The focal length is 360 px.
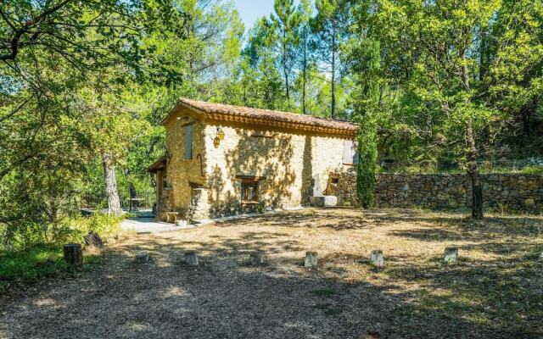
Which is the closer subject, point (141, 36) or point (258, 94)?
point (141, 36)

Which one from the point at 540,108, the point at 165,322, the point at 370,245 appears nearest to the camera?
the point at 165,322

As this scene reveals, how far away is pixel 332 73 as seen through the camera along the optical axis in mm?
29078

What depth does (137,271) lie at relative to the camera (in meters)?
7.33

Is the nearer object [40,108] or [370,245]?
[40,108]

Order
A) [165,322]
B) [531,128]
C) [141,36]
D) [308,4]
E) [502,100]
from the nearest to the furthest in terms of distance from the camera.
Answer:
[165,322] → [141,36] → [502,100] → [531,128] → [308,4]

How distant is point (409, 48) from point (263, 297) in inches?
373

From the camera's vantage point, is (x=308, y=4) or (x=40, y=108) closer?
(x=40, y=108)

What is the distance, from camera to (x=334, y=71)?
2898 cm

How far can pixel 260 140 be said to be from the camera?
16.0m

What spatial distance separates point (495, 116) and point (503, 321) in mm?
7942

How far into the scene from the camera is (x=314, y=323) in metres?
4.58

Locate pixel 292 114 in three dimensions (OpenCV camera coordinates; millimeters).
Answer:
(1084, -2855, 18703)

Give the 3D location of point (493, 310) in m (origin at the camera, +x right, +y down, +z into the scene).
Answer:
(2.88, 1.83, 4.66)

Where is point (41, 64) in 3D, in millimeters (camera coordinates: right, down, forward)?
(-4933, -2252, 7707)

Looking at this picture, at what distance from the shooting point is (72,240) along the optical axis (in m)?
9.13

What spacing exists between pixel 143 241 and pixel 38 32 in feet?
22.9

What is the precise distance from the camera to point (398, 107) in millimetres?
11836

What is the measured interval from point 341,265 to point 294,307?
2.28 metres

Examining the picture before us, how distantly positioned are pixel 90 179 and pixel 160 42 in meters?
13.8

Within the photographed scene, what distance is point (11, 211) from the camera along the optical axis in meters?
6.99

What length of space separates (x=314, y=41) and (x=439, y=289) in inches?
1036

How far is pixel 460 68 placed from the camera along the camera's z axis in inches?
448
